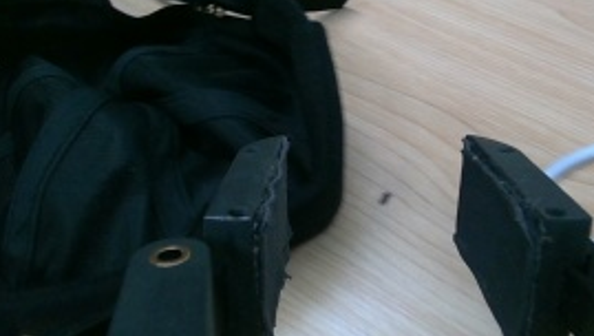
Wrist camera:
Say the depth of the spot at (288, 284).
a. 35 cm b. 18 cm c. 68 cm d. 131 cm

b. 18 cm

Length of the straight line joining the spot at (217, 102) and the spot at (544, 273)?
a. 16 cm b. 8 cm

a. 16 cm

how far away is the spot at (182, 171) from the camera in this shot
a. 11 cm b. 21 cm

b. 21 cm

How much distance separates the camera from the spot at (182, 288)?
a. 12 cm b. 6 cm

b. 6 cm

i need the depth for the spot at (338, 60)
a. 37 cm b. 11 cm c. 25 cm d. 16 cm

c. 25 cm

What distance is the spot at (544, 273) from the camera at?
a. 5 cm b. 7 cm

b. 7 cm

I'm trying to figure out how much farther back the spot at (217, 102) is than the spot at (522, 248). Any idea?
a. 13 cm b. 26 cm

a. 13 cm

